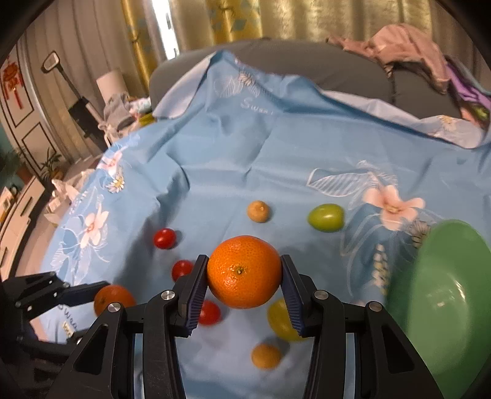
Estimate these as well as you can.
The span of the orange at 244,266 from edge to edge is 4.2 centimetres.
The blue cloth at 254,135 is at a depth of 32.7 centimetres.
